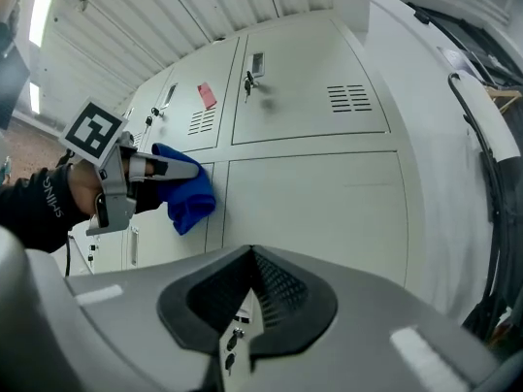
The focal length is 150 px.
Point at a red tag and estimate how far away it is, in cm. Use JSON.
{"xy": [205, 91], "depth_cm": 33.0}
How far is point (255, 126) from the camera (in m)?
0.25
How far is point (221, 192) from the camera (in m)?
0.23
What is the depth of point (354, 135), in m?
0.19
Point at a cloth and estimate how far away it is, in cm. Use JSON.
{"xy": [189, 200], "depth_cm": 20.0}
